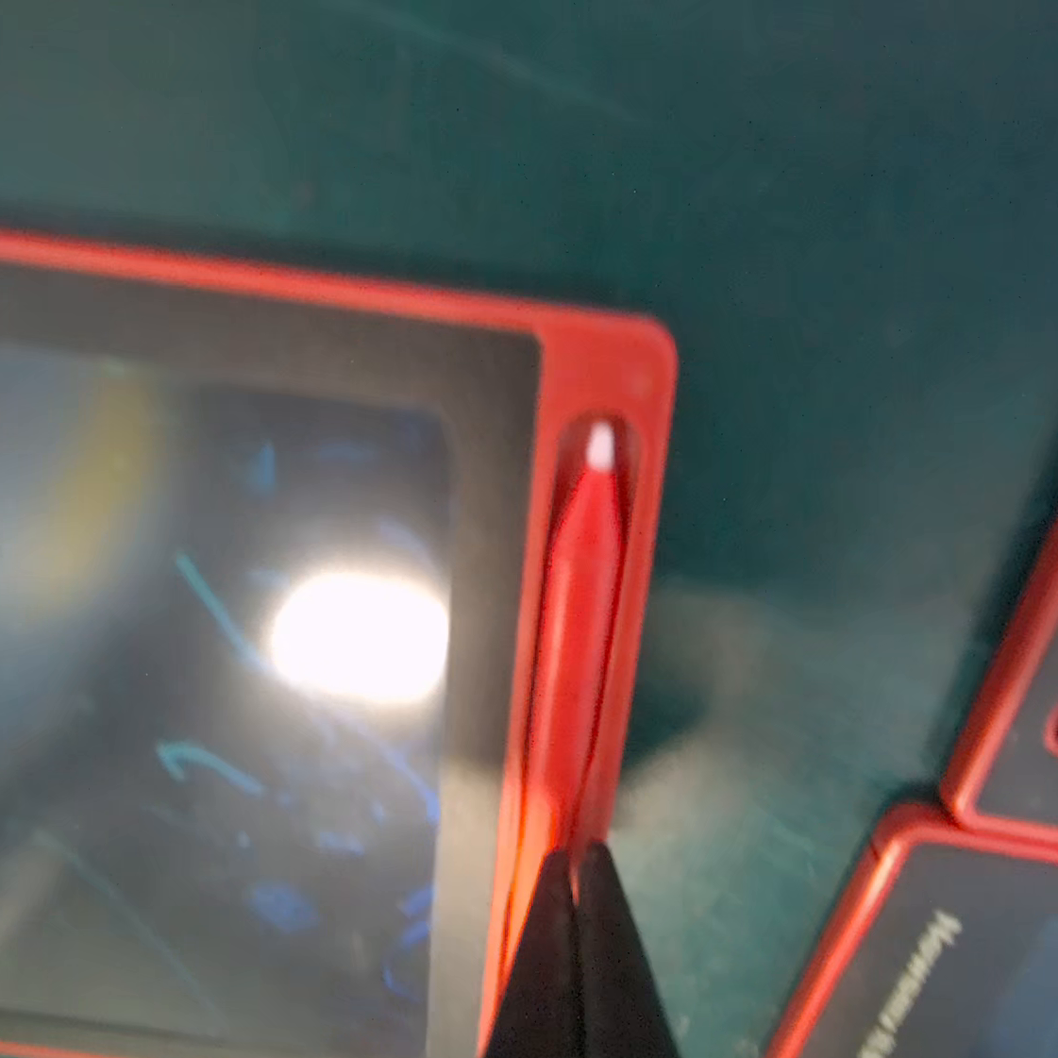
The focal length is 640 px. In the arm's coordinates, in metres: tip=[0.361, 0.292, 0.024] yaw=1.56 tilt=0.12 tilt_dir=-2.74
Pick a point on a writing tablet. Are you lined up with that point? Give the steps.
Writing tablet: at (105, 525)
Spot straight below the gripper: (595, 856)
Error right in the picture ≈ -0.066 m
Error up in the picture ≈ 0.052 m
Picture right, in the arm's axes = (cos(yaw), sin(yaw)) = (cos(1.56), sin(1.56)) = (0.011, 1.000)
Picture up, in the arm's axes = (-sin(yaw), cos(yaw)) = (-1.000, 0.011)
Move = error right · picture right + error up · picture up = -0.066 · (0.011, 1.000) + 0.052 · (-1.000, 0.011) = (-0.053, -0.065) m
Goal = tip + move = (0.361, 0.292) + (-0.053, -0.065) = (0.308, 0.227) m
Distance to move = √((-0.053)² + (-0.065)²) = 0.084 m
Lined up (within 0.02 m)? 0.084 ≥ 0.02, so no
